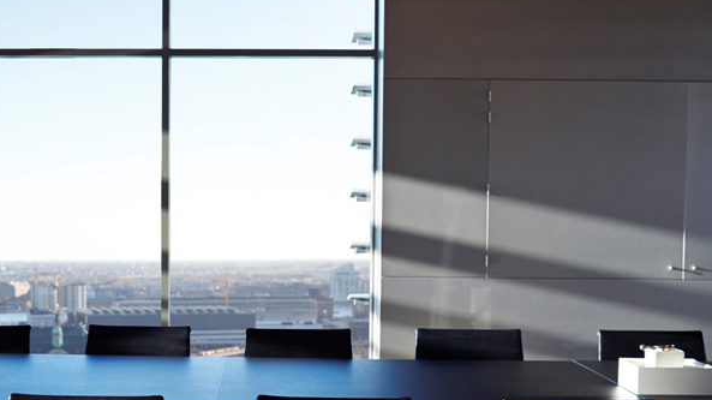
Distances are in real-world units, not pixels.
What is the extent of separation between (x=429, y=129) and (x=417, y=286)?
109cm

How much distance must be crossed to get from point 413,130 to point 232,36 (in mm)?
1443

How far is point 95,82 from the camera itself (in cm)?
719

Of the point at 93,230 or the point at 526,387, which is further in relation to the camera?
the point at 93,230

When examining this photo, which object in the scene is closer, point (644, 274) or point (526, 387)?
point (526, 387)

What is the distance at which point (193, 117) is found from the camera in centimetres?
725

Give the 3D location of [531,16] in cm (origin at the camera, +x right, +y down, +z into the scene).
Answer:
(118, -125, 732)

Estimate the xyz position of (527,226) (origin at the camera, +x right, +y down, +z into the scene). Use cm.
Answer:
(117, 19, 728)

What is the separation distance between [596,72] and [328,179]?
198cm

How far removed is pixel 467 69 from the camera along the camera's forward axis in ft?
23.8

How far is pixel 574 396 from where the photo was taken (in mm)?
4019

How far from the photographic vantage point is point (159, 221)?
23.8 feet

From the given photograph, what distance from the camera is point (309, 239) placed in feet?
24.6

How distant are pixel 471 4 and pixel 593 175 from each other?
146 centimetres

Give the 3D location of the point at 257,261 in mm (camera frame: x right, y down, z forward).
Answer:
(-723, 449, 7436)

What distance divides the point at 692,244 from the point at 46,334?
4.67m

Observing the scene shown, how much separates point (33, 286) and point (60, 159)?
0.97 m

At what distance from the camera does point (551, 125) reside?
731cm

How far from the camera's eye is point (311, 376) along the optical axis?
437 centimetres

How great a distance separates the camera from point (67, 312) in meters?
7.34

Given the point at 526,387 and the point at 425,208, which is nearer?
the point at 526,387
